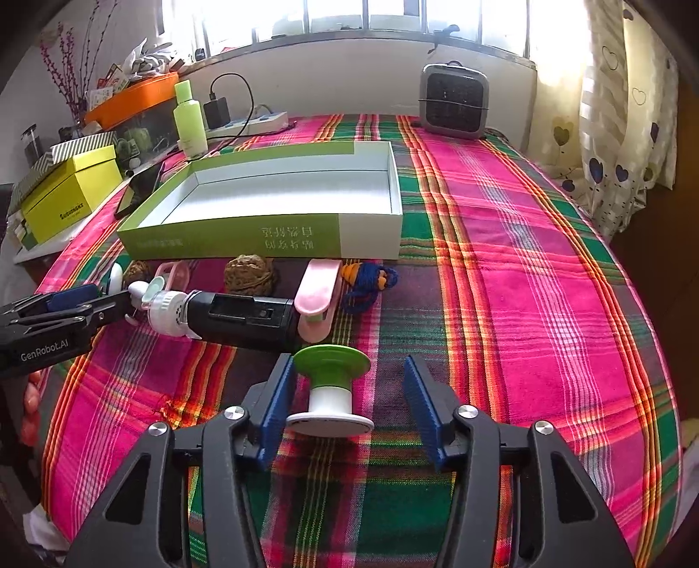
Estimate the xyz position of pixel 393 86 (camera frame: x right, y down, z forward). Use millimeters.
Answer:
(109, -489, 491)

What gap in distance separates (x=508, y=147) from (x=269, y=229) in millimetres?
463

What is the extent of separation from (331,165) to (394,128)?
230 mm

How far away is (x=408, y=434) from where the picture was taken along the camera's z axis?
10.4cm

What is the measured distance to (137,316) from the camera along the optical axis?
0.154m

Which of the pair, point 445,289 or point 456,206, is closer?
point 445,289

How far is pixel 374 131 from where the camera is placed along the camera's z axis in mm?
390

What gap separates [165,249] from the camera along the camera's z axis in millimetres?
181

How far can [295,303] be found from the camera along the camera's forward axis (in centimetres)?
12.5

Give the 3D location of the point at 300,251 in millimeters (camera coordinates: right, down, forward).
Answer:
(-31, -27, 174)

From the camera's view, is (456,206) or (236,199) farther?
(236,199)

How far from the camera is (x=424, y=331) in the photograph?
0.138m

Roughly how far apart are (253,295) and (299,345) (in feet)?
0.136

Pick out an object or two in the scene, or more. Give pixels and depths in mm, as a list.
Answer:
- pink case (317, 296): 128 mm
- green-topped spool (331, 391): 96 mm

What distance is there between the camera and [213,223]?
6.29 inches

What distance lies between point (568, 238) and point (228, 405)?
298 mm

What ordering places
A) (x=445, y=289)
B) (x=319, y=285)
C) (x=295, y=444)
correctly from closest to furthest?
1. (x=295, y=444)
2. (x=319, y=285)
3. (x=445, y=289)

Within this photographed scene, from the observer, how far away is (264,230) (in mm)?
163
